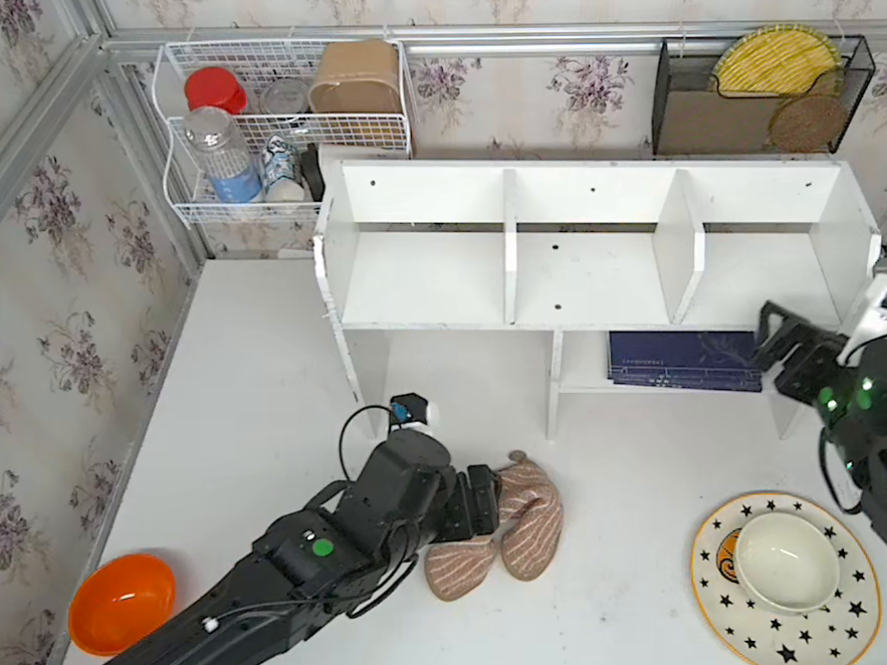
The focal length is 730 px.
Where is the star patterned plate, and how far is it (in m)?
(821, 644), 0.821 m
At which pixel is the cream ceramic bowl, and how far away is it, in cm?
(786, 561), 87.9 cm
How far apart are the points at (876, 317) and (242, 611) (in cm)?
56.5
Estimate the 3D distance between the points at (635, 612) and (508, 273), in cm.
42.8
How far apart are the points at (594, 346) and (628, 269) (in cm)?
12.9
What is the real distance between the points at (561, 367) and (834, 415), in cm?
33.2
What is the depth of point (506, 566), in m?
0.87
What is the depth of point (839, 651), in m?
0.81
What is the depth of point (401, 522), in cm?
60.7
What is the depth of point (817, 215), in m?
0.86
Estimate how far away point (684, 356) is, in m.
0.91
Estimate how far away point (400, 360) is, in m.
1.09
